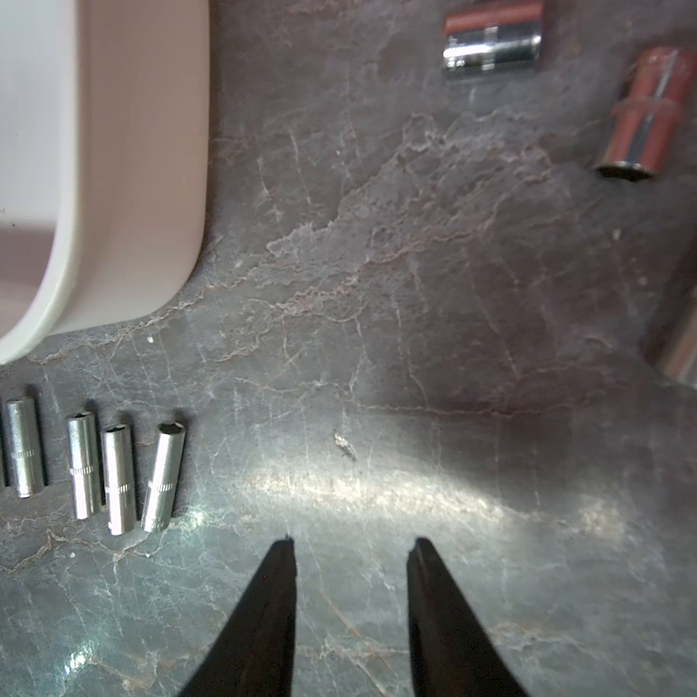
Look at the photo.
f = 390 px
Camera view: the thin socket near (172, 431) left or right of the gripper?
(a) left
(b) right
a

Camera view: the upright-lying socket near (118, 434) left or right of the gripper?
(a) left
(b) right
a

From the tips of the fingers, how far forward along the approach axis is the thin socket near (172, 431)?
(a) 23 cm
(b) 4 cm
(c) 7 cm
(d) 13 cm
c

How far in front of the tool tip does the upright-lying socket near (118, 434) sit along the approach axis, ignoring sideways offset?
(a) 6 cm
(b) 16 cm
(c) 11 cm
(d) 8 cm
d

